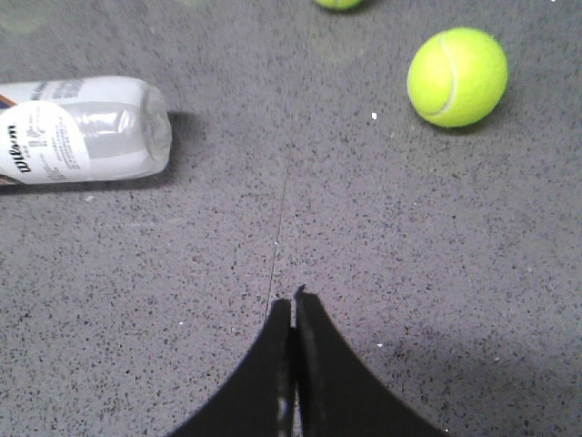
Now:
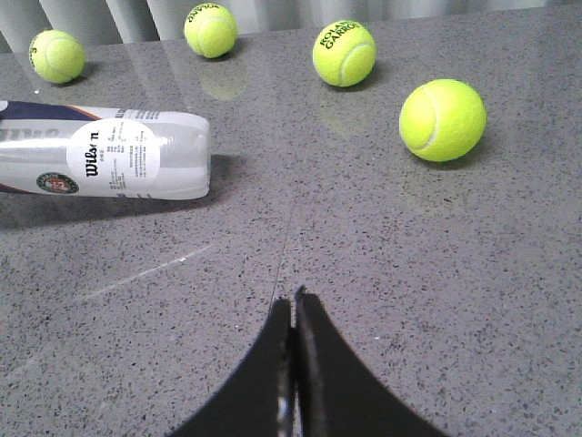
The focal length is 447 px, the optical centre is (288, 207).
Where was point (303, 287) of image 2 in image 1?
[303, 286]
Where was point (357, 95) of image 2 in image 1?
[354, 20]
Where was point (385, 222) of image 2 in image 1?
[387, 203]
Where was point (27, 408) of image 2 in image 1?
[22, 420]
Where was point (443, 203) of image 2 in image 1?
[451, 180]
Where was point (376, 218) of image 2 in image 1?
[378, 198]
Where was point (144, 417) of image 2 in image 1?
[145, 432]
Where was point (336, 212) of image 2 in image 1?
[333, 188]
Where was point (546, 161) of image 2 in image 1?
[565, 128]
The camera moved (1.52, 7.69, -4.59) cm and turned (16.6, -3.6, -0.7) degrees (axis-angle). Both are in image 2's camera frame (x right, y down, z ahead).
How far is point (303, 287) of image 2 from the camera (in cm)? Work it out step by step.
Match in image 1: (303, 286)
Lens distortion: small
Corrected for the turn = (303, 286) rotated by (-16.6, 3.6, 0.7) degrees = (332, 432)
Parallax in y = 432 - 287 = 145 px
Pixels from centre = 432 - 207 = 225 px
Depth = (focal length × move down - pixels from centre × move ahead) / parallax = (447 × 7.69 - 225 × (-4.59)) / 145 = (3437.43 - (-1032.75)) / 145 = 4470.18 / 145 = 30.8 cm
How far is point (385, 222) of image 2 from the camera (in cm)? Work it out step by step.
Match in image 1: (387, 203)
Lens distortion: small
Corrected for the turn = (387, 203) rotated by (-16.6, 3.6, 0.7) degrees = (421, 339)
Parallax in y = 339 - 222 = 117 px
Pixels from centre = 339 - 207 = 132 px
Depth = (focal length × move down - pixels from centre × move ahead) / parallax = (447 × 7.69 - 132 × (-4.59)) / 117 = (3437.43 - (-605.88)) / 117 = 4043.31 / 117 = 34.6 cm
